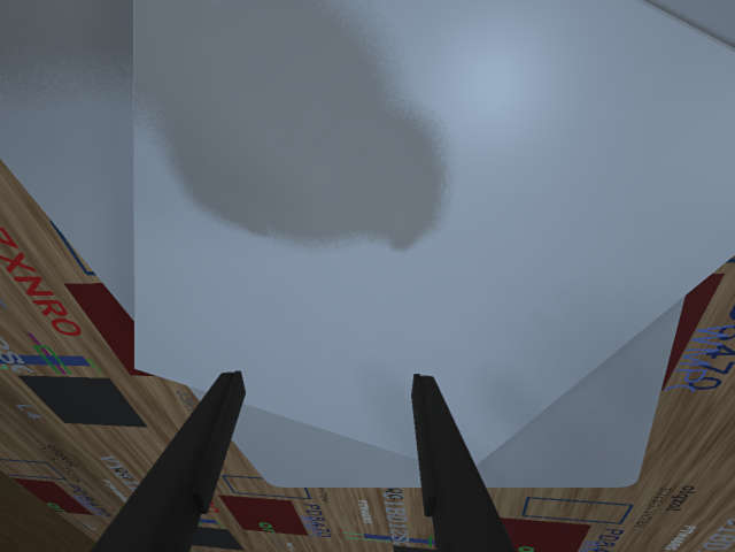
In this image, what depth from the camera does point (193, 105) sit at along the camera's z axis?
141mm

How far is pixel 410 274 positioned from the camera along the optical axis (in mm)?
175

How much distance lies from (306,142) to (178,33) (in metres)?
0.05

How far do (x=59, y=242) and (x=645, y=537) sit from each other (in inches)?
20.13

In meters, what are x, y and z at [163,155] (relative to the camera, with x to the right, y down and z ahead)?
(-0.079, -0.047, 0.155)

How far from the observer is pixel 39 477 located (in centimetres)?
44.7

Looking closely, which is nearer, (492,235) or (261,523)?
(492,235)

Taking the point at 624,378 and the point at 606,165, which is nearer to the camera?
the point at 606,165

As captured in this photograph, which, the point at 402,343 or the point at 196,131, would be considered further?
the point at 402,343

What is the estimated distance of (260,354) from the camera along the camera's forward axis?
22.2 centimetres

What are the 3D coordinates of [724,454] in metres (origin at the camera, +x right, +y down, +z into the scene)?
(0.242, 0.121, 0.270)

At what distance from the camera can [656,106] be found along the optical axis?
0.407 ft

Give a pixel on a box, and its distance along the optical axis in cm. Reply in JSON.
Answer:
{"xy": [419, 199], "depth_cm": 15.3}

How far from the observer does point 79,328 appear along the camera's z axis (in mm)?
272

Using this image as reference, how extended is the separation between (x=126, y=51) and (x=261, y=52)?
7.1 centimetres

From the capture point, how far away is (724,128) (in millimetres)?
125

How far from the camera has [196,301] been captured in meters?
0.20

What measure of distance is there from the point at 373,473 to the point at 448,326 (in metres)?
0.21
